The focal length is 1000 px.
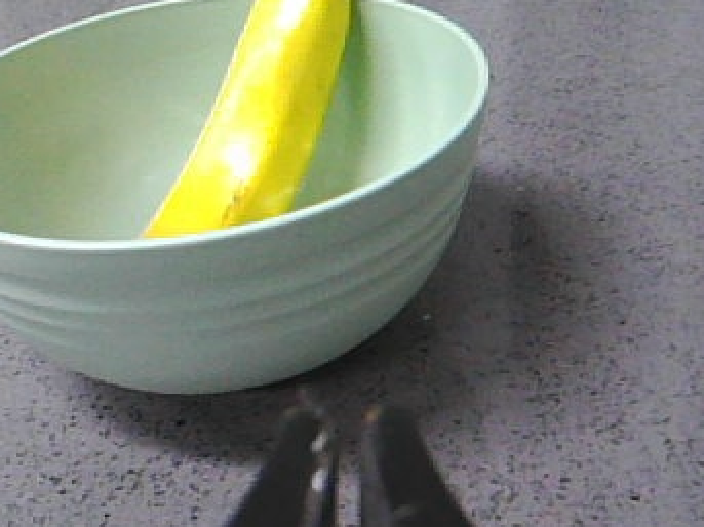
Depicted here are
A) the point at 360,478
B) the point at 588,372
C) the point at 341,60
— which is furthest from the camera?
the point at 341,60

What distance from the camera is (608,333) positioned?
14.25 inches

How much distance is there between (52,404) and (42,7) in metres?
0.470

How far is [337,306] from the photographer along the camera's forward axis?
293 mm

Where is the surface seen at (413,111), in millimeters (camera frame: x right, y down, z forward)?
(24, -60, 394)

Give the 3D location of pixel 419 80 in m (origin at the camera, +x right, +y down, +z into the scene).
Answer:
(0.026, -0.071, 0.386)

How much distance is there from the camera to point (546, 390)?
0.339 meters

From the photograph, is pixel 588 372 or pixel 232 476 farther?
pixel 588 372

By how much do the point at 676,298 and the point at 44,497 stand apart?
23.1 cm

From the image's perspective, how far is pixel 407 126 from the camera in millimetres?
398

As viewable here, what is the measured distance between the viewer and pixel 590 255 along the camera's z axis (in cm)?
40.4

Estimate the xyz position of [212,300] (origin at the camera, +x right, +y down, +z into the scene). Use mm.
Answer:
(-38, 10, 274)

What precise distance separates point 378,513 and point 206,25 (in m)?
0.359

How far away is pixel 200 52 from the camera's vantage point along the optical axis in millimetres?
424

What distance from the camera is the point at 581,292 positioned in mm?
383

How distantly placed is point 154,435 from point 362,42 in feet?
0.578

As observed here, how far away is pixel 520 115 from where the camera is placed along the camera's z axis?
51.3cm

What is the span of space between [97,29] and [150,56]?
24mm

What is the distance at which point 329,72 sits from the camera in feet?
1.291

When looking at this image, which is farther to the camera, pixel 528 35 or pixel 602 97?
pixel 528 35

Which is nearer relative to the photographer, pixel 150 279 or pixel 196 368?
pixel 150 279

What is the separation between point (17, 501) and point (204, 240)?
0.123m

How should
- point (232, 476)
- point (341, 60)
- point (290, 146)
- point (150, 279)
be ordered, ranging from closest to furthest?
point (150, 279), point (232, 476), point (290, 146), point (341, 60)
